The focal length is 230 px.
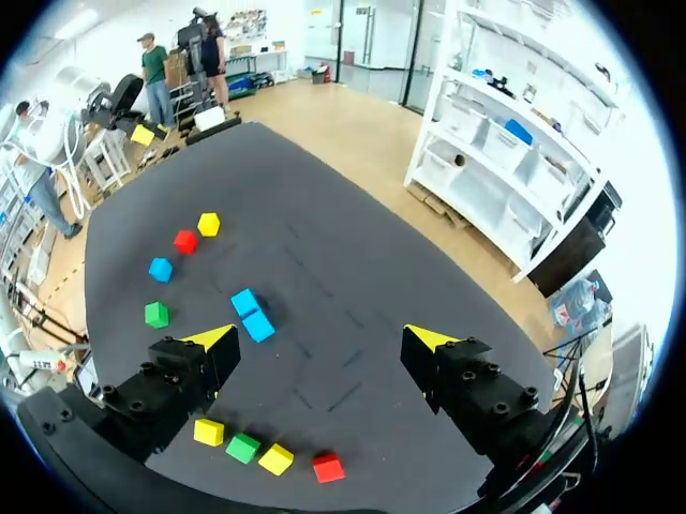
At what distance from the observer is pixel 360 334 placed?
303 mm

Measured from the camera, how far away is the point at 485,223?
1.21 metres

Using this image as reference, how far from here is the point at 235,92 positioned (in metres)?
2.58

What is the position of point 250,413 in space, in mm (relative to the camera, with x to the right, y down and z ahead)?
(-103, 215, 226)

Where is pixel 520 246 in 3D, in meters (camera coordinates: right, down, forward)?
(1.228, -0.020, 1.074)

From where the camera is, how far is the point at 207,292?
32.6cm

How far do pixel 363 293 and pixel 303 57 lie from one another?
4523 millimetres

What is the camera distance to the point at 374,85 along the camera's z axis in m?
2.86

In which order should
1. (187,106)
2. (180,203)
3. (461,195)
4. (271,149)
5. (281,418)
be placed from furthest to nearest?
(187,106) > (461,195) > (271,149) > (180,203) > (281,418)

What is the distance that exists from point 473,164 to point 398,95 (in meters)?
2.08

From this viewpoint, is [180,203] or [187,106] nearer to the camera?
[180,203]

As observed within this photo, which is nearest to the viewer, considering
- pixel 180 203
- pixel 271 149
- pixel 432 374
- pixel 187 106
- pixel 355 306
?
pixel 432 374

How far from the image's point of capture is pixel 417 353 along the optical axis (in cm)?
9.1

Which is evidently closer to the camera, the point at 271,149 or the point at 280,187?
the point at 280,187

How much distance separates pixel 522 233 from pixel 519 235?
2.6 cm

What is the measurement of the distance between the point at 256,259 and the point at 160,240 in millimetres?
237

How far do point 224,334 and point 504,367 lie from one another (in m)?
0.41

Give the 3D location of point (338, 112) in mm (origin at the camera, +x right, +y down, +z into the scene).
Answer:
(107, -1659, 2385)

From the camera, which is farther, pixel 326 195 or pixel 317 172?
pixel 317 172

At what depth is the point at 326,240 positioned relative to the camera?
0.40 meters

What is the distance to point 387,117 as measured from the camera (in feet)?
7.93

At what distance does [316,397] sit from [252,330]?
123 mm

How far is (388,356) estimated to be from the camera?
0.28m
